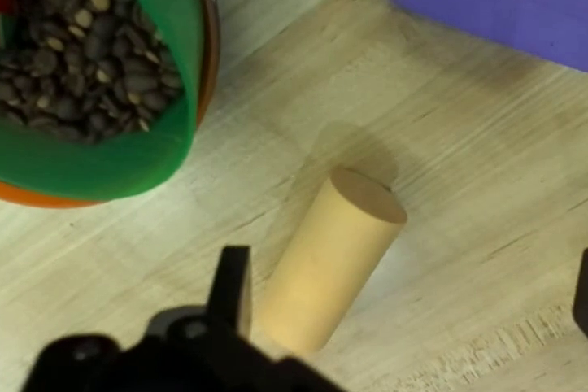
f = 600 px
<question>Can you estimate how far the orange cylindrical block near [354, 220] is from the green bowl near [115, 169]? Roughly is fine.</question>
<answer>approx. 9 centimetres</answer>
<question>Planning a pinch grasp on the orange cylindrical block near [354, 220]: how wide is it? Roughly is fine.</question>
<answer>approx. 4 centimetres</answer>
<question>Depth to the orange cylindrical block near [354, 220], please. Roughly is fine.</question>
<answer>approx. 24 centimetres</answer>
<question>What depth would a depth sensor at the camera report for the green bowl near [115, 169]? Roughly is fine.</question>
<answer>approx. 22 centimetres</answer>
